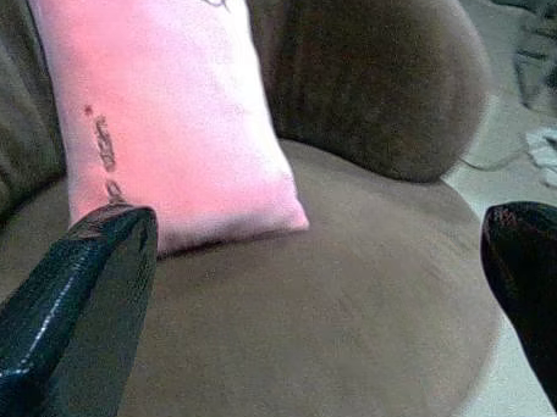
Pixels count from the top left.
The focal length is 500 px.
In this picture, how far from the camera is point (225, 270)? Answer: 55.5 cm.
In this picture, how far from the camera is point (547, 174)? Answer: 147.6 cm.
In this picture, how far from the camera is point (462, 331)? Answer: 57.3 cm.
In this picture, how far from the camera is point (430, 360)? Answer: 53.3 cm.
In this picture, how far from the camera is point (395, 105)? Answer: 71.5 cm.
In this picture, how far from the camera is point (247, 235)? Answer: 58.1 cm.
